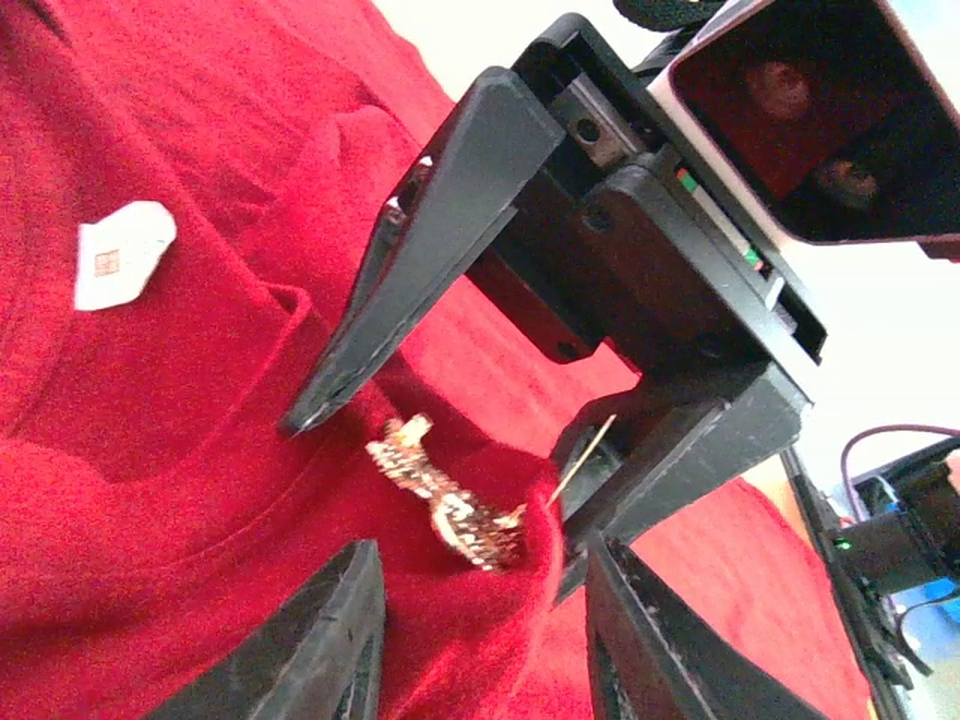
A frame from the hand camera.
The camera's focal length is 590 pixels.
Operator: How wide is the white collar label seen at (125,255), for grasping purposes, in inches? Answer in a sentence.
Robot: The span of the white collar label seen at (125,255) from edge to edge is 0.7 in.
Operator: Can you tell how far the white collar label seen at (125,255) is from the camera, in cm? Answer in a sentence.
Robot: The white collar label seen at (125,255) is at a depth of 14.3 cm.
